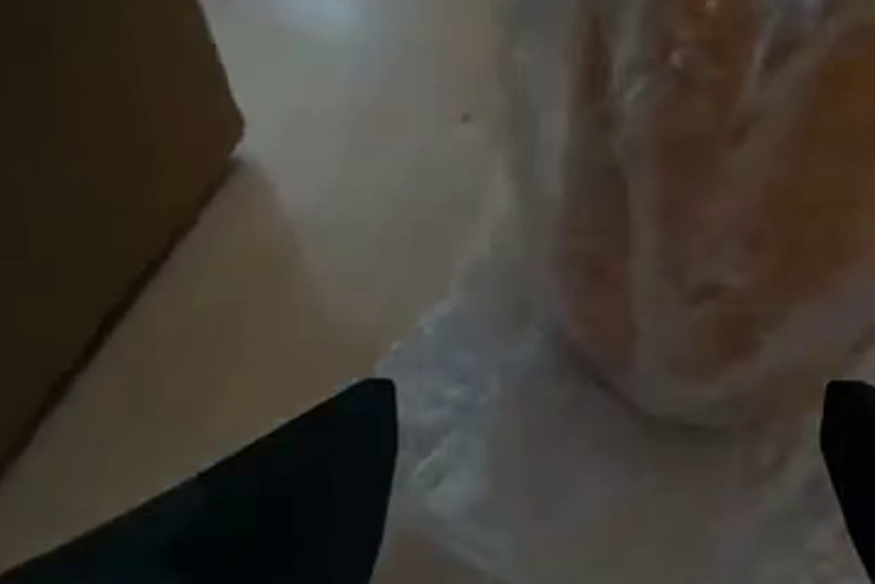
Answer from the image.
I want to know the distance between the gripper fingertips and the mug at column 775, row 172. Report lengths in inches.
1.6
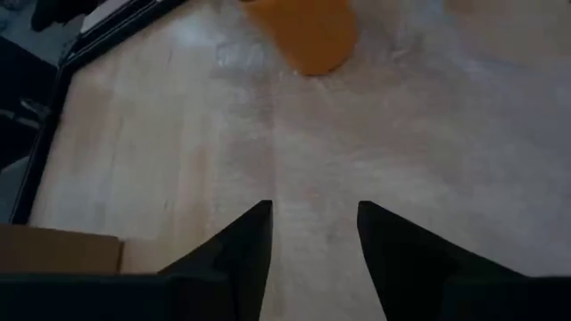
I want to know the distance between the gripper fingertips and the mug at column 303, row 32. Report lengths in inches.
7.0
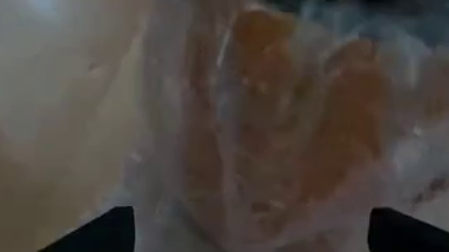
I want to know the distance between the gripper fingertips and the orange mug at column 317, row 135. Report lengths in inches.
1.3
